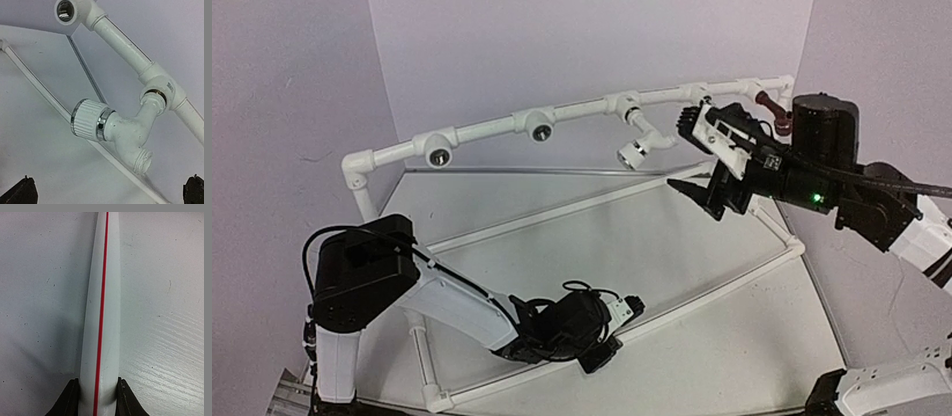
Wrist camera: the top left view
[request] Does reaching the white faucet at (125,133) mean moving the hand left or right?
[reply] In this image, the white faucet at (125,133) sits on the gripper's right.
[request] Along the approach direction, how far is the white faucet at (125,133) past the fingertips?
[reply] The forward offset of the white faucet at (125,133) from the gripper's fingertips along the gripper's axis is 6.5cm.
